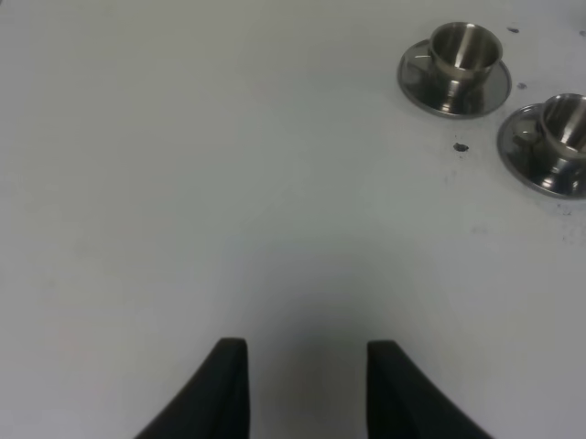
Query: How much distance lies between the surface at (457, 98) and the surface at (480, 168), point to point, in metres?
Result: Somewhere around 0.070 metres.
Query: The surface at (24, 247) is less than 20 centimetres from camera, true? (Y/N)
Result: N
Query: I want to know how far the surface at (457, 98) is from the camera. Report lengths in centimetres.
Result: Maybe 48.5 centimetres.
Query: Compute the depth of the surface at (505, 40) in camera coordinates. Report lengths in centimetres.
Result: About 53.9 centimetres.
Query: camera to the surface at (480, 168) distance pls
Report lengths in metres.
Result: About 0.459 metres from the camera.
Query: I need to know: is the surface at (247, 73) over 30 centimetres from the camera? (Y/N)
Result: Y
